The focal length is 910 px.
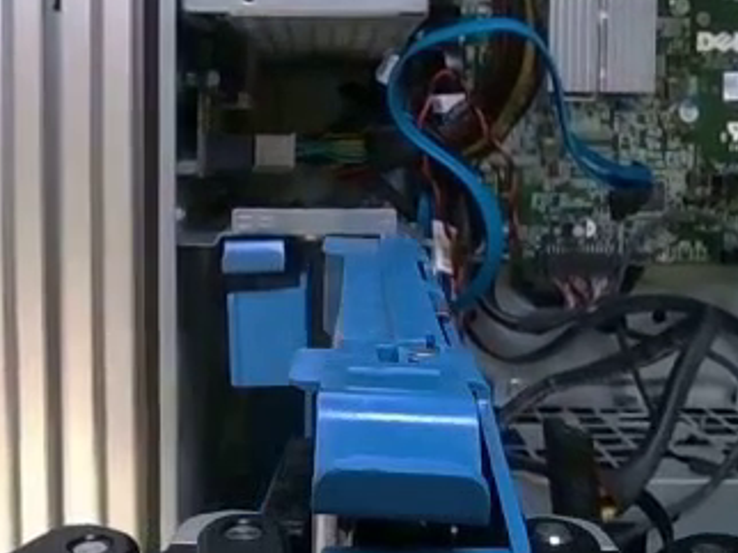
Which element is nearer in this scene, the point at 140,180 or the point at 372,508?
the point at 372,508

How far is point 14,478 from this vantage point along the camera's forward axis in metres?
0.400

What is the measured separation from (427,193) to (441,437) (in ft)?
0.739

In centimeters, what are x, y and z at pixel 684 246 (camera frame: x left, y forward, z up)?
(-13.1, 39.0, 1.3)

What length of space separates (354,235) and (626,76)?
18.2 centimetres

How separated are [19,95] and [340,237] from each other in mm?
211

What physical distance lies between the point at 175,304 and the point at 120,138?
176 mm

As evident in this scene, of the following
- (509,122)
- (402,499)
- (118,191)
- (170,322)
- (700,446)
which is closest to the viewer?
(402,499)

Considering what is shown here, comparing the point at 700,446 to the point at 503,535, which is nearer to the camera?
the point at 503,535

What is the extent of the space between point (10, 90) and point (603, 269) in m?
0.264

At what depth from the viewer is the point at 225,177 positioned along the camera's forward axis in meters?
0.264

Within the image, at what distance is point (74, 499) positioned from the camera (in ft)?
1.318

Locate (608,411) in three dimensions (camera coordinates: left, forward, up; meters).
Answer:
(-0.099, 0.393, -0.056)

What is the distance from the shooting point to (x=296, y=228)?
0.242 meters

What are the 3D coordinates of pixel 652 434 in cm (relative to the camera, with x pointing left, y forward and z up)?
(-6.5, 21.8, -3.6)

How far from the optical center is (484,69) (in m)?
0.319

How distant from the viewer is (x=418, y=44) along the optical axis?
0.882 feet

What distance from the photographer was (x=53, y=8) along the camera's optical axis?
0.379 meters

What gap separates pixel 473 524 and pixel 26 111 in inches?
12.88

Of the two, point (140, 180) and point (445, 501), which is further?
point (140, 180)

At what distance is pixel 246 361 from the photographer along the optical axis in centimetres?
24.4

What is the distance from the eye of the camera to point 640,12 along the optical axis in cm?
36.6

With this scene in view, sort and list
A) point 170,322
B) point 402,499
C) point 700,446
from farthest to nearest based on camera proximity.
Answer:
point 700,446
point 170,322
point 402,499
